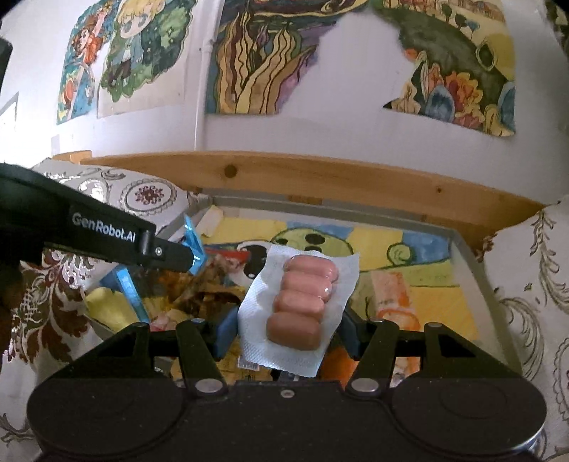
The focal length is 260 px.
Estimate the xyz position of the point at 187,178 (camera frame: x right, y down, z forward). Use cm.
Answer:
(-15.1, -10.1, 37.3)

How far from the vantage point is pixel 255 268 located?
0.284 meters

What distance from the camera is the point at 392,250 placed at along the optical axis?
31.1cm

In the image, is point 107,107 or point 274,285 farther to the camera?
point 107,107

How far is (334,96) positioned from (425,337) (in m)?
0.377

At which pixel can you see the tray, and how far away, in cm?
[466, 249], 26.8 cm

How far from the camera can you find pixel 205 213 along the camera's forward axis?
35.4 centimetres

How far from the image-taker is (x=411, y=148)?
352 mm

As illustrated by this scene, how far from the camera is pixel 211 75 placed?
1.226 ft

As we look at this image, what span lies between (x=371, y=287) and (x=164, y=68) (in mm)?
511

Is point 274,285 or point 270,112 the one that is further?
point 270,112

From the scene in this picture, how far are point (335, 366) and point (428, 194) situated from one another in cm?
26.1

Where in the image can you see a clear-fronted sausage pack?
[302,305]

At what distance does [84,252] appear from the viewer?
2.73 inches

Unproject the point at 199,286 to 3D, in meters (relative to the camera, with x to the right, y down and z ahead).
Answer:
(-0.076, 0.036, 0.218)

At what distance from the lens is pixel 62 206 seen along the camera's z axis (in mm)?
60

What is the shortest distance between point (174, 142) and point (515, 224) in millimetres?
576

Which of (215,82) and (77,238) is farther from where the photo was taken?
(215,82)

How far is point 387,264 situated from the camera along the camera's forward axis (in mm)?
292
